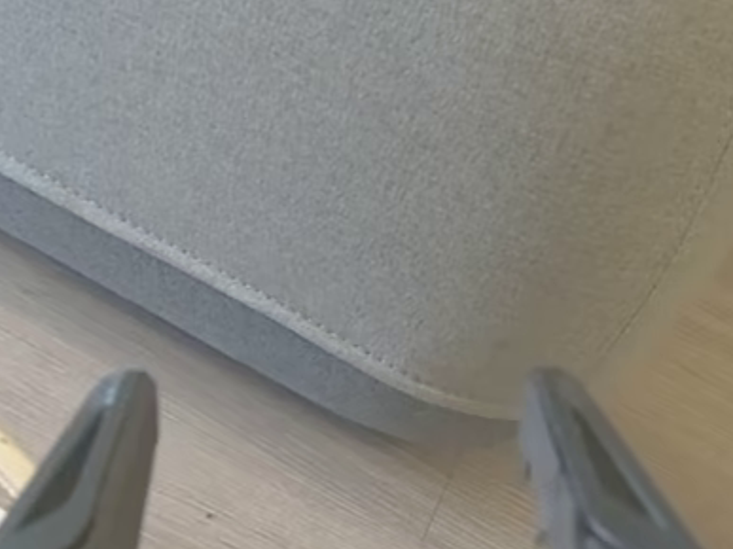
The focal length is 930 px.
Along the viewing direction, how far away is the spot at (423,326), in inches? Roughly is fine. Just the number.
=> 16
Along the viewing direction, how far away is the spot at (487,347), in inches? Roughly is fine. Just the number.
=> 15
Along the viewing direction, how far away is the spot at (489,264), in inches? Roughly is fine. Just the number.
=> 14
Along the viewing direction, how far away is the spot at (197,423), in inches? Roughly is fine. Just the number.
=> 20
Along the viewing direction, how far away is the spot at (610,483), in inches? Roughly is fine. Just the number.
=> 3
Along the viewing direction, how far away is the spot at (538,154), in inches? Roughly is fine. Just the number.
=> 13
